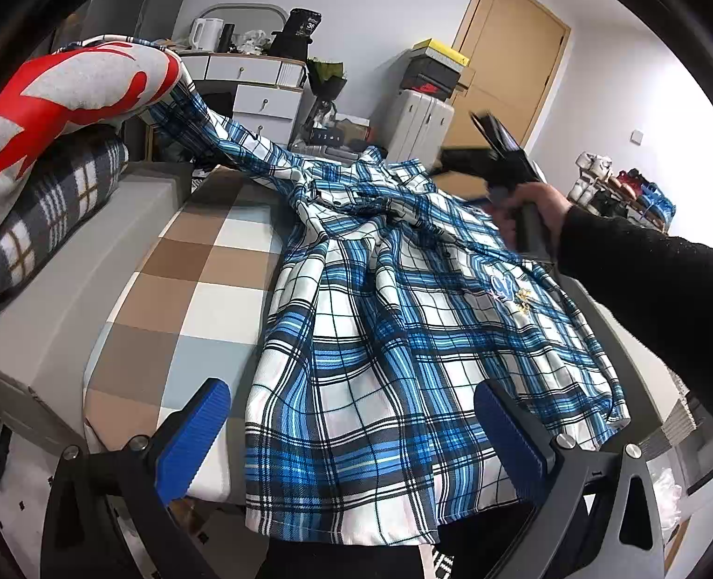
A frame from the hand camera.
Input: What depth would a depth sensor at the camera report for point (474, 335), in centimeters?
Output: 29 centimetres.
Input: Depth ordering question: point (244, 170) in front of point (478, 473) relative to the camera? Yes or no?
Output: No.
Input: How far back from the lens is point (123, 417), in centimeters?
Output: 12 centimetres.
